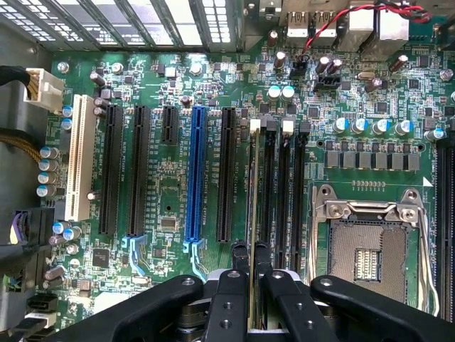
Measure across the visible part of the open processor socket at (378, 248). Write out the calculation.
Physical size ≈ 7.5 cm
Edge pixels: (310, 246), (428, 251)
Size in pixels = √((428 - 310)² + (251 - 246)²) = 118 px
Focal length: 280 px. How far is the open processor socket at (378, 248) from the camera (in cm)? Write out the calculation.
Distance from the camera = focal length · physical size / size in pixels = 280 · 7.5 / 118 = 17.8 cm
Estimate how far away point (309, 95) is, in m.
0.193
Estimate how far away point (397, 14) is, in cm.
16.2
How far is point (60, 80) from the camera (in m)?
0.200
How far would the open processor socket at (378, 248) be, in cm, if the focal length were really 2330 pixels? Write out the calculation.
Distance from the camera = focal length · physical size / size in pixels = 2330 · 7.5 / 118 = 148.1 cm
